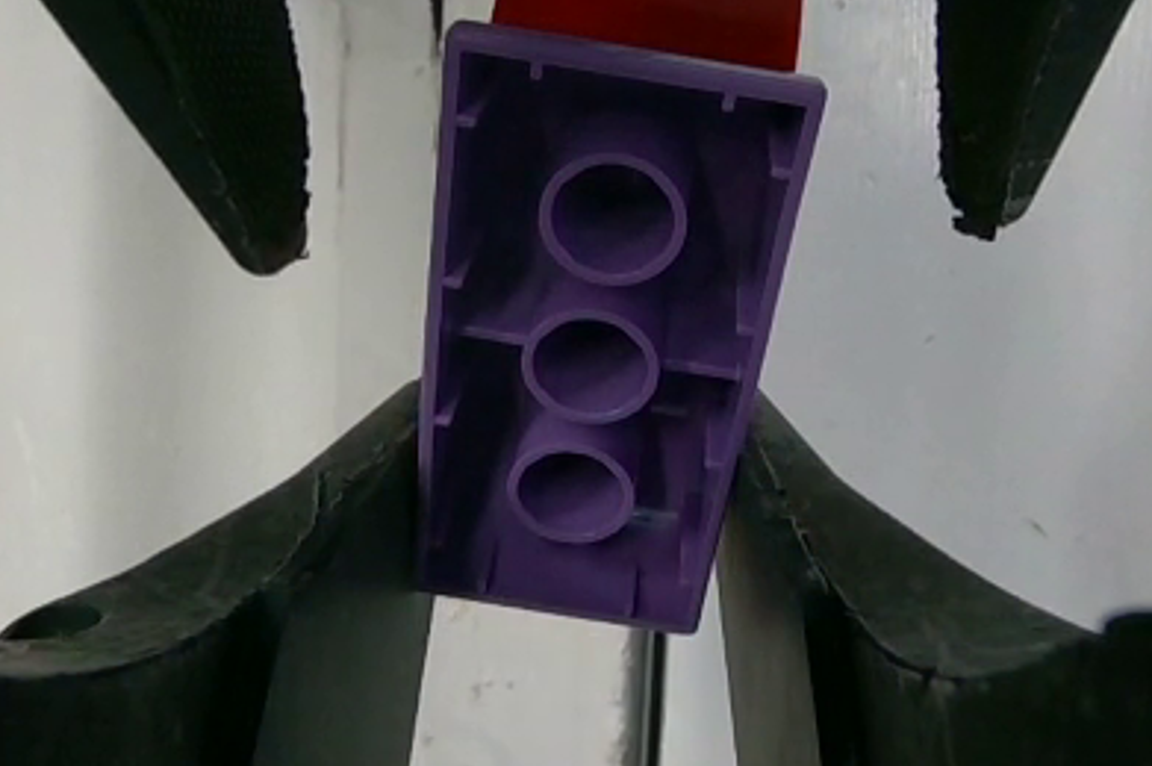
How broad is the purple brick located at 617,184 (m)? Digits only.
0.029
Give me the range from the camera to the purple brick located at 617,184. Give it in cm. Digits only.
10.2
